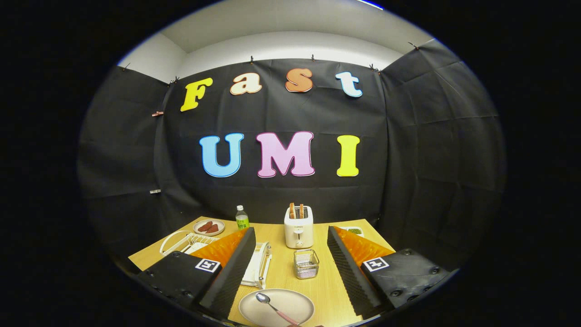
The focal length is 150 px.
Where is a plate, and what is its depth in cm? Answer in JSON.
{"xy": [200, 223], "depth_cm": 74.6}
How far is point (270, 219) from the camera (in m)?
0.92
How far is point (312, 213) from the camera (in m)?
0.93
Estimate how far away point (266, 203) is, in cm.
91.5
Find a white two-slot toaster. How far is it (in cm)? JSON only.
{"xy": [299, 225], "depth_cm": 55.6}
